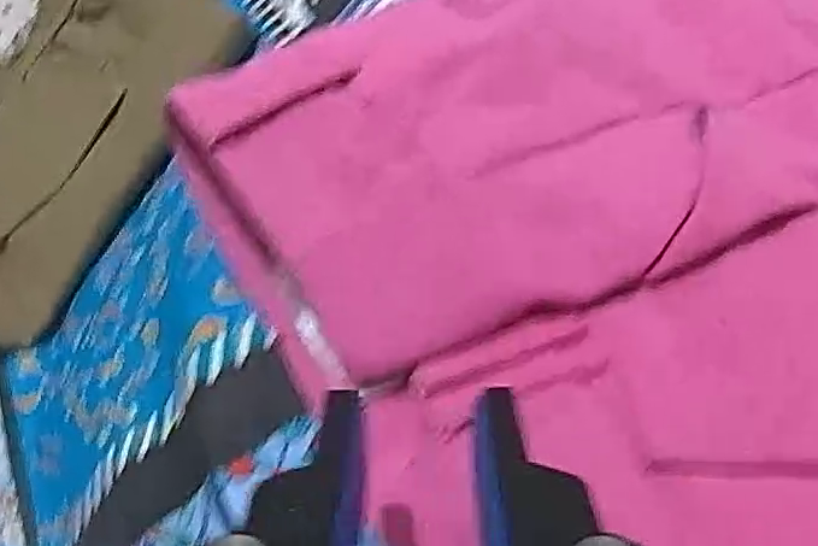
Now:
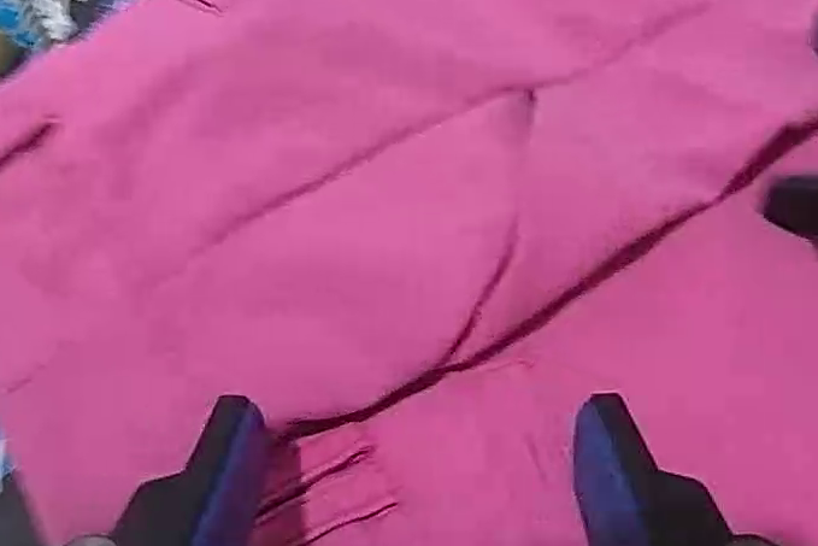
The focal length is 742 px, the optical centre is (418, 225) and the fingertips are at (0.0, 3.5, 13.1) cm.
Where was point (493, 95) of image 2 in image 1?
[678, 107]
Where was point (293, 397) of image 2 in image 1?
[536, 287]
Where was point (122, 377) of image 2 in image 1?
[407, 257]
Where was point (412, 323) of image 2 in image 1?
[620, 249]
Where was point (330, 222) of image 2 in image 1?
[563, 173]
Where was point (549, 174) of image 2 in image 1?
[718, 164]
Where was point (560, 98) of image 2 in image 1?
[725, 116]
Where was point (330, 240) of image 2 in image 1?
[565, 185]
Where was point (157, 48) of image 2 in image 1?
[434, 37]
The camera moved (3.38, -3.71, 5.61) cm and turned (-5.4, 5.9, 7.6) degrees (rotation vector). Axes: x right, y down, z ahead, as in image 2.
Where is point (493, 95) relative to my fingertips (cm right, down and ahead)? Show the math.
In image 1: (678, 107)
Lens distortion: too large to triangulate
Estimated depth ≈ 17.1 cm
Right of the camera = (x - centre x) · depth / focal length = (493 - 418) · 17.1 / 742 = 1.7 cm
Down from the camera = (y - centre y) · depth / focal length = (95 - 225) · 17.1 / 742 = -3.0 cm
Offset = (right, down, depth) - fingertips = (1.7, -3.0, 17.1) - (0.0, 3.5, 13.1) = (1.7, -6.5, 4.0) cm
Is that point where the fingertips would close? no
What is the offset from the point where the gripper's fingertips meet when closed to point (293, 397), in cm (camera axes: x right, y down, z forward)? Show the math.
In image 1: (536, 287)
Lens distortion: small
With the camera's turn undone = (536, 287) rotated by (5.4, -5.9, -7.6) degrees = (461, 206)
Parallax in y = 206 - 397 = -191 px
Pixels from centre = 206 - 225 = -19 px
Depth = (focal length · move down - pixels from centre · move ahead) / parallax = (742 · (-3.71) - (-19) · 5.61) / (-191) = (-2752.82 - (-106.59)) / (-191) = -2646.23 / (-191) = 13.9 cm
Right of the camera = (x - centre x) · depth / focal length = (293 - 418) · 13.9 / 742 = -2.3 cm
Down from the camera = (y - centre y) · depth / focal length = (397 - 225) · 13.9 / 742 = 3.2 cm
Offset = (right, down, depth) - fingertips = (-2.3, 3.2, 13.9) - (0.0, 3.5, 13.1) = (-2.3, -0.3, 0.8) cm
Is that point where the fingertips would close? maybe
